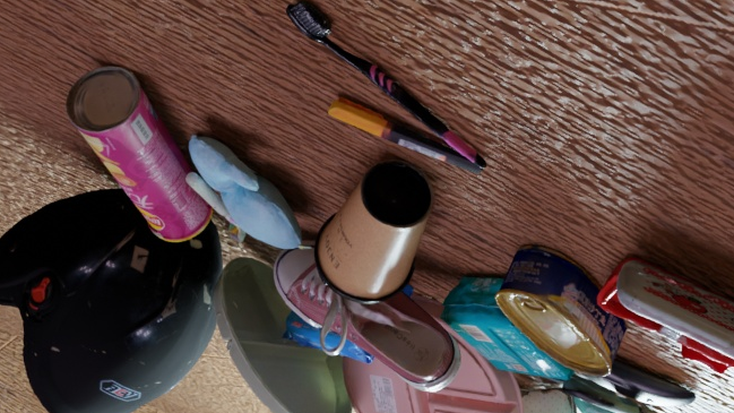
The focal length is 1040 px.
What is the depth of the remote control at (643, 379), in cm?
102.3
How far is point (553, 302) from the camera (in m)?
0.879
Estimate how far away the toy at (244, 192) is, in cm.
98.5
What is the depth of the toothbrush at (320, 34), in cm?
72.4
